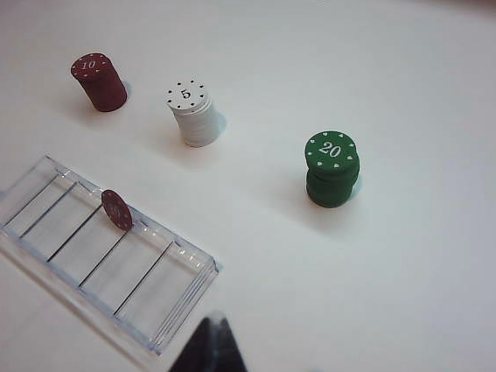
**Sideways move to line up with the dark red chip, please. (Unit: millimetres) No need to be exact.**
left: 109 millimetres

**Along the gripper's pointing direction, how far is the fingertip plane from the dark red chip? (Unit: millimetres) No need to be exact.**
202 millimetres

